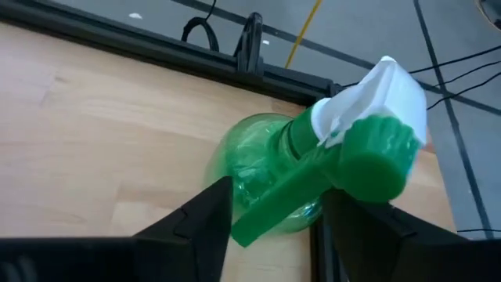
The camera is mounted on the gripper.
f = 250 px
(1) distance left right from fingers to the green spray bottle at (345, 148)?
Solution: Just about 1.3 cm to the right.
